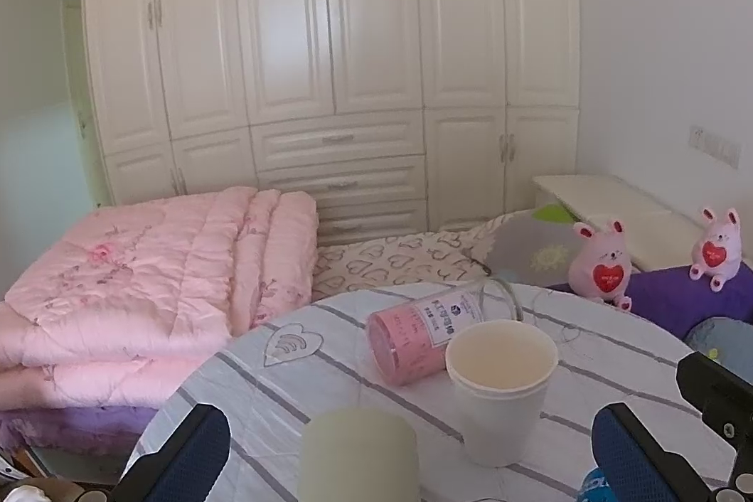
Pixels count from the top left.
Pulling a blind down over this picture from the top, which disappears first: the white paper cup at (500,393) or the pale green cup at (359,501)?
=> the white paper cup
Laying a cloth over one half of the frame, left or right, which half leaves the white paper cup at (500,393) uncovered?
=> left
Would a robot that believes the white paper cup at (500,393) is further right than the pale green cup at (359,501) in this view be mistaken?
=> no
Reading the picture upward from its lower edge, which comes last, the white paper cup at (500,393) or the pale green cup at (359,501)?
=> the white paper cup
